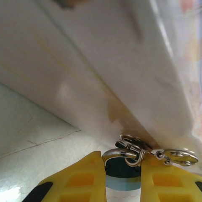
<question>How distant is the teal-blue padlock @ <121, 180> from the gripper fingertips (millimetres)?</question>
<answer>9</answer>
